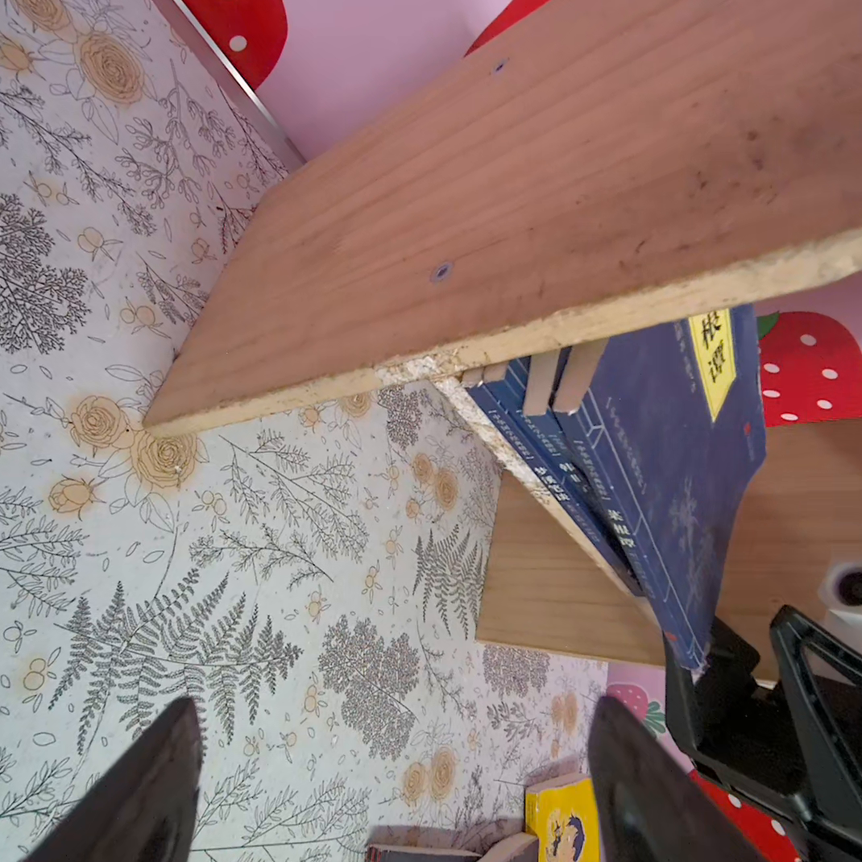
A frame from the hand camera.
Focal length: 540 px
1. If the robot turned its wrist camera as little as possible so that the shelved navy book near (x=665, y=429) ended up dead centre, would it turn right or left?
Right
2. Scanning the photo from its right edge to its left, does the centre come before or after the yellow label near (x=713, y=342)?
After
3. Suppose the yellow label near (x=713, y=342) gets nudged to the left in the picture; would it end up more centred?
Yes
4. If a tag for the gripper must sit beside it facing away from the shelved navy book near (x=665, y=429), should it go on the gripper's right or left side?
Left
